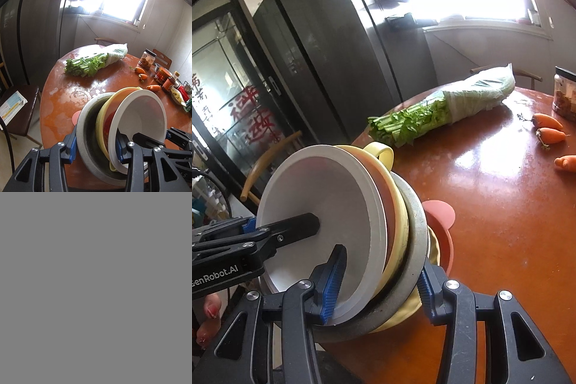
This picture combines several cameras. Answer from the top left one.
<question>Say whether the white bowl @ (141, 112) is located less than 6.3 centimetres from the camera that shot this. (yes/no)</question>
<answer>no</answer>
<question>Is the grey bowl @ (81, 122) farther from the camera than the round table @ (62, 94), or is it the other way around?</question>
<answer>the round table</answer>
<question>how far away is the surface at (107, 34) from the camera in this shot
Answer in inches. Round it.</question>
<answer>44 inches</answer>
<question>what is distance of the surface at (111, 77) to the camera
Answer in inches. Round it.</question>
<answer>15 inches</answer>
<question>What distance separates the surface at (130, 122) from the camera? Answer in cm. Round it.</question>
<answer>13 centimetres</answer>
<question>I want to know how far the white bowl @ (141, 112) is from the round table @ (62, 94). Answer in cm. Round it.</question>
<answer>22 centimetres</answer>
